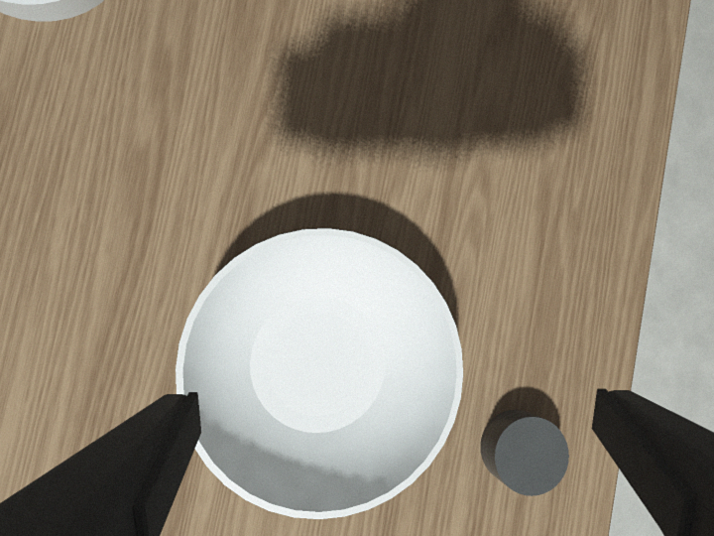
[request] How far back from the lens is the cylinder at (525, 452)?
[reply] 29.6 cm
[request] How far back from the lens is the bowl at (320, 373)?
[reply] 30.3 cm
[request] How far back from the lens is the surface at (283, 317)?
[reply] 30.2 cm
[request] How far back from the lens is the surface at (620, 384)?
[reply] 32.7 cm
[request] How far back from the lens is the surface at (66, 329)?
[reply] 29.3 cm
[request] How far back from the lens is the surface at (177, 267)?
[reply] 30.1 cm
